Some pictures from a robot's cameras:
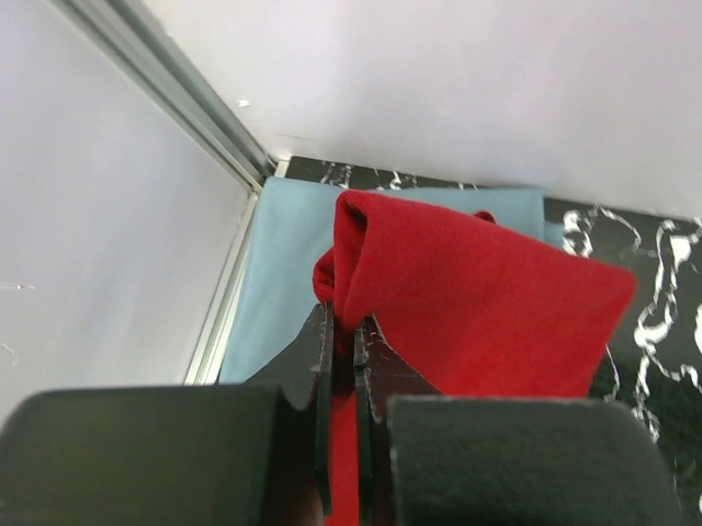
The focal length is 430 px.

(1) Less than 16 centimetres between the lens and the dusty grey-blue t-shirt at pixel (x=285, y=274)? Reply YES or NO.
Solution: NO
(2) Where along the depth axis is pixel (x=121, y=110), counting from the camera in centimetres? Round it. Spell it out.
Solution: thirty centimetres
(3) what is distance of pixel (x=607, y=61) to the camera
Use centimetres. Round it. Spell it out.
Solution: twenty-two centimetres
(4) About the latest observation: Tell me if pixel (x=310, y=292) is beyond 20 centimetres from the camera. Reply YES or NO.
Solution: YES
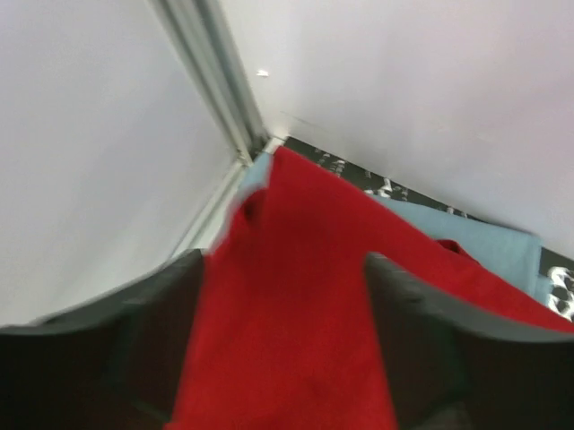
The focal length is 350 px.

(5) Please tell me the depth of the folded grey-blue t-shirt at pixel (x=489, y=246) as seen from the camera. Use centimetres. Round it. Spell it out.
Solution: twenty-seven centimetres
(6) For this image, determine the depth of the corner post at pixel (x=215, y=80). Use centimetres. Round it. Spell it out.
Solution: twenty-eight centimetres
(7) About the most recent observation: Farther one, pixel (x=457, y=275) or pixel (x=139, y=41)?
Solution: pixel (x=457, y=275)
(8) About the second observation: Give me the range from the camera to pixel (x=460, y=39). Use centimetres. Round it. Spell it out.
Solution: seventeen centimetres
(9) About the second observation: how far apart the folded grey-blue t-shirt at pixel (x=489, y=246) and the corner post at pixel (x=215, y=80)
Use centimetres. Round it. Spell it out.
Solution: twenty-five centimetres
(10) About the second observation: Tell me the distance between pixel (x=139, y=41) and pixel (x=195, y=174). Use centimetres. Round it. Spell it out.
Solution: fourteen centimetres
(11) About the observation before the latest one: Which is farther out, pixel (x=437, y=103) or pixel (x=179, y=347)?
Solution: pixel (x=179, y=347)
